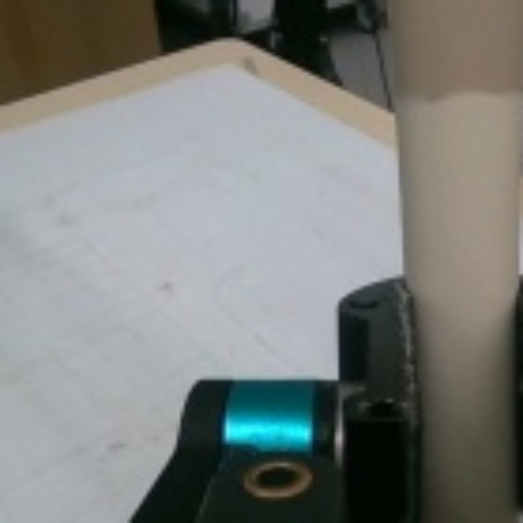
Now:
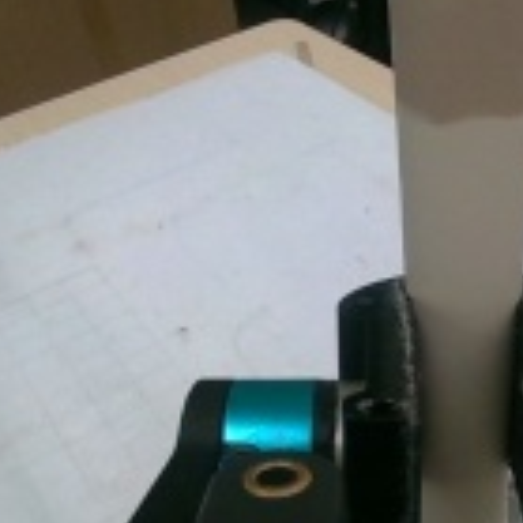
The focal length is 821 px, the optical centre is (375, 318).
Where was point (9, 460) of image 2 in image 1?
[22, 388]
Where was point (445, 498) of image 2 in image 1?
moved
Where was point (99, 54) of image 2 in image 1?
[23, 77]
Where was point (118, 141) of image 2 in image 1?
[88, 135]
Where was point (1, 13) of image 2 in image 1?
out of view
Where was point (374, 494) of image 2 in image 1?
on the gripper
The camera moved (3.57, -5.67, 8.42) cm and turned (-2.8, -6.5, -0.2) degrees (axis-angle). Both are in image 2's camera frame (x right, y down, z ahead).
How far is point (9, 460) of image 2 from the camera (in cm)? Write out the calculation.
Same point in image 1: (22, 388)
Lens distortion: small
Corrected for the turn = (22, 388) rotated by (2.8, 6.5, 0.2) degrees = (128, 345)
Parallax in x = 128 − 9 = 119 px
Pixels from centre = 128 − 375 = -247 px
Depth = (focal length × move right − pixels from centre × move ahead) ÷ parallax = (821 × 3.57 − (-247) × 8.42) ÷ 119 = (2930.97 − (-2079.74)) ÷ 119 = 5010.71 ÷ 119 = 42.1 cm
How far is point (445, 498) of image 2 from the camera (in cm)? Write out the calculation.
Same point in image 1: it moved, so can't triangulate
Estimated depth ≈ 10.2 cm
